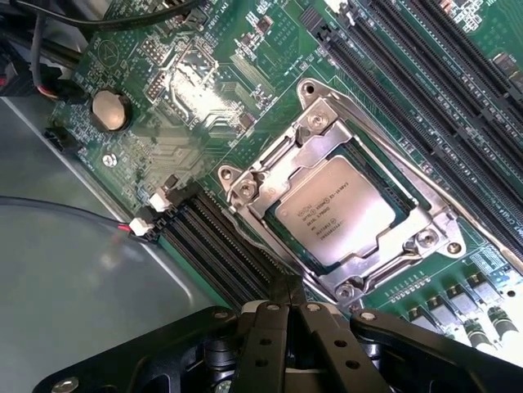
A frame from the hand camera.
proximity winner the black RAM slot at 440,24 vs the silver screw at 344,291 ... the black RAM slot
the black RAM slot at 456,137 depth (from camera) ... 126 millimetres
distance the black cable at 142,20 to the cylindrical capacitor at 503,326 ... 204 millimetres
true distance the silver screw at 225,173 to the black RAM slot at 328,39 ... 77 millimetres
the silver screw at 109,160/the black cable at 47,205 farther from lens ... the silver screw
